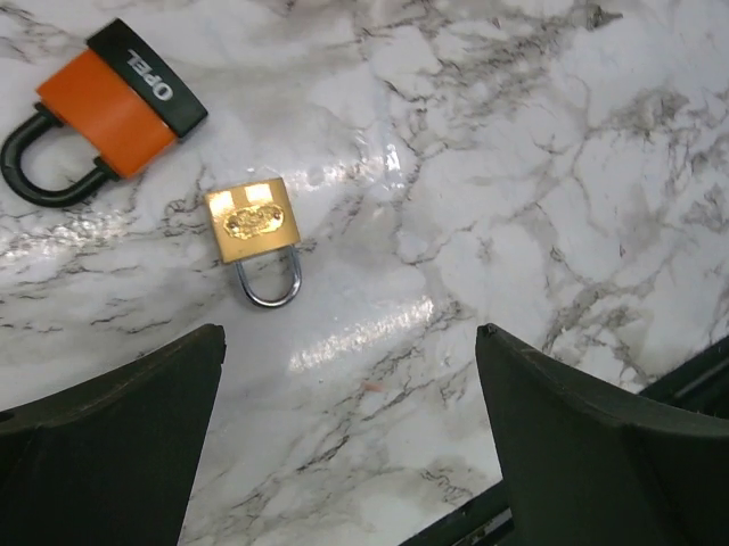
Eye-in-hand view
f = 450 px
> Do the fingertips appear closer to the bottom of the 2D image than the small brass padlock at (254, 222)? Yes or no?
Yes.
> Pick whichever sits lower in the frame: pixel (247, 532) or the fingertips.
Pixel (247, 532) is lower in the frame.
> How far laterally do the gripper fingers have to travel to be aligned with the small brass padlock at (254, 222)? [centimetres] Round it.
4cm to the left, approximately.
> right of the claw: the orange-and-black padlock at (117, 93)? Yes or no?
no
